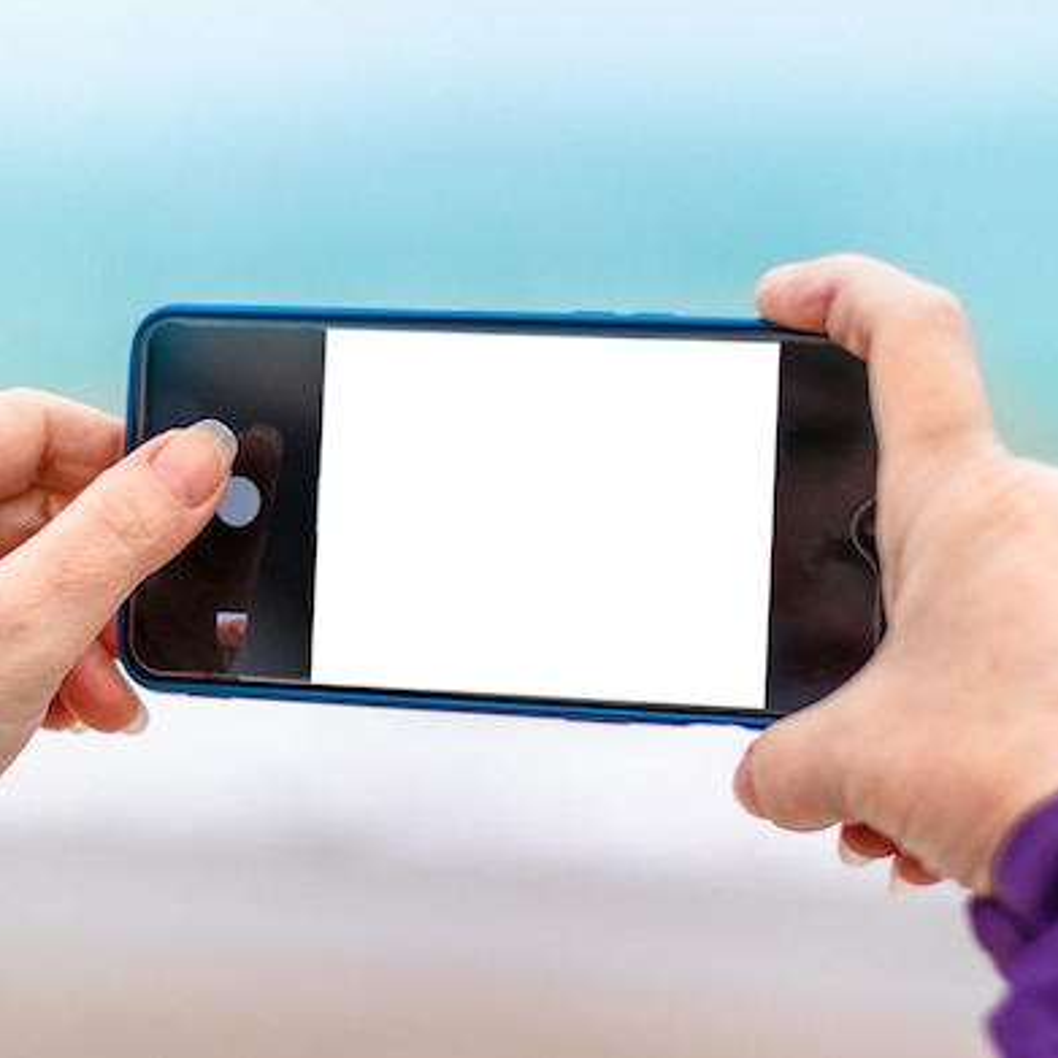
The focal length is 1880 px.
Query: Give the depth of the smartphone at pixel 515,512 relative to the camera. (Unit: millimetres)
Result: 379 mm or so.
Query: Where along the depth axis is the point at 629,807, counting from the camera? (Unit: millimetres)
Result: 452 mm, roughly.
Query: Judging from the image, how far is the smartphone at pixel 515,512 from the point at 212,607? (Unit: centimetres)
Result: Approximately 6.4 cm.
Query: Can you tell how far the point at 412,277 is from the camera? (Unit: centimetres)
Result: 48.3 cm from the camera.
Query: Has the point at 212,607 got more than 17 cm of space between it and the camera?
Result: Yes.
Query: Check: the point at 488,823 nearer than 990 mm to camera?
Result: Yes.
